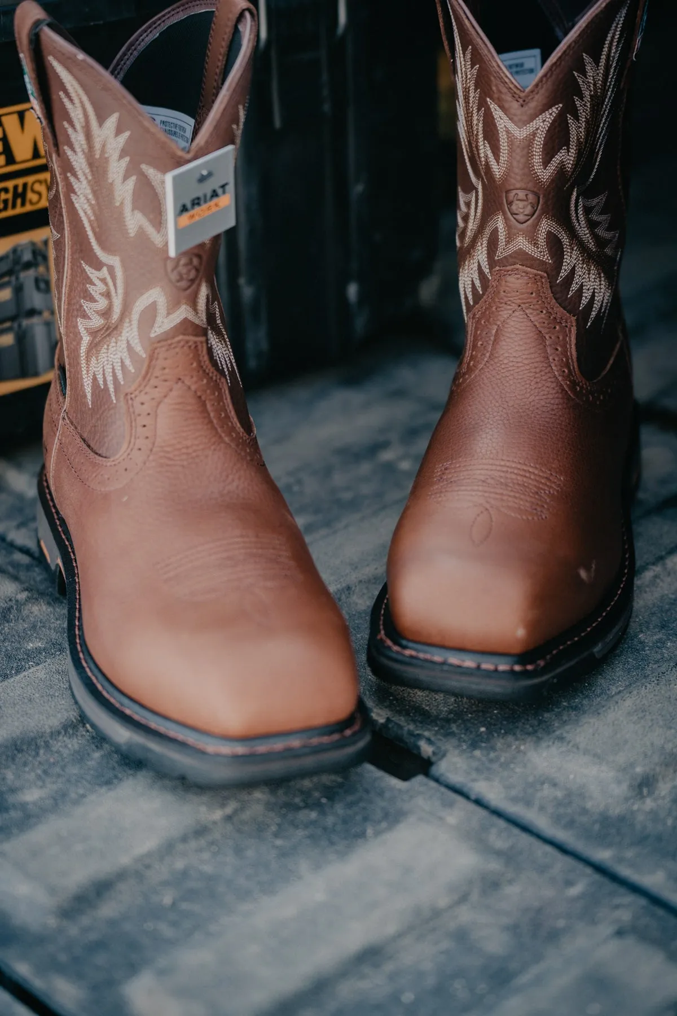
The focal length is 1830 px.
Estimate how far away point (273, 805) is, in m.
1.001
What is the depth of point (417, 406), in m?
1.473
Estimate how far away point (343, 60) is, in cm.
142.7
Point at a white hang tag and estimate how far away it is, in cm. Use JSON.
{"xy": [200, 199], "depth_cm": 100.2}
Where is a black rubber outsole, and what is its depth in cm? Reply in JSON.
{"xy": [168, 732], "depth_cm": 99.3}
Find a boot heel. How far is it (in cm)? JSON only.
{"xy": [50, 551], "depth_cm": 117.4}
